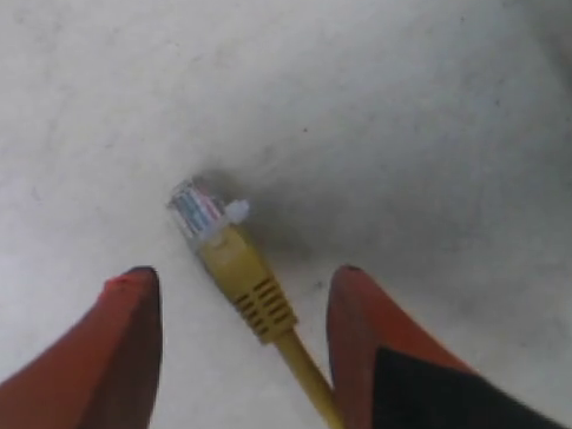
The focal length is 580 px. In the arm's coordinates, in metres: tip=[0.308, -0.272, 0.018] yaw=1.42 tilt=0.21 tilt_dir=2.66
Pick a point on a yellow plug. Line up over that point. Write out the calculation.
Yellow plug: at (238, 269)
Where the gripper would land: (248, 308)
Gap right in the image ≈ -0.002 m
Gap up in the image ≈ 0.009 m
Image right, in the arm's axes = (cos(yaw), sin(yaw)) = (cos(1.42), sin(1.42)) = (0.150, 0.989)
Image up, in the arm's axes = (-sin(yaw), cos(yaw)) = (-0.989, 0.150)
Move = gap right · image right + gap up · image up = -0.002 · (0.150, 0.989) + 0.009 · (-0.989, 0.150) = (-0.009, -0.001) m
Goal = tip + move = (0.308, -0.272) + (-0.009, -0.001) = (0.299, -0.273) m
Distance to move = √((-0.009)² + (-0.001)²) = 0.009 m
Lined up before the move (within 0.02 m)? 0.009 < 0.02, so yes
